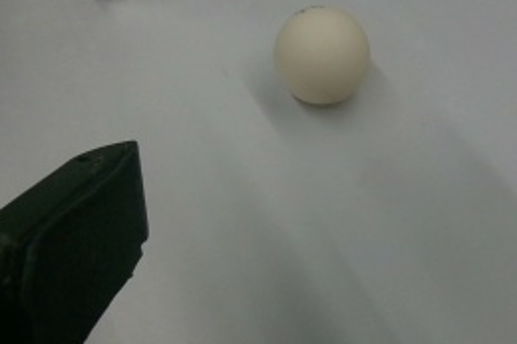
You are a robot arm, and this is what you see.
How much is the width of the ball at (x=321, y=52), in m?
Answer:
0.039
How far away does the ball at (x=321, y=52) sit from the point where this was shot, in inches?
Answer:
6.4
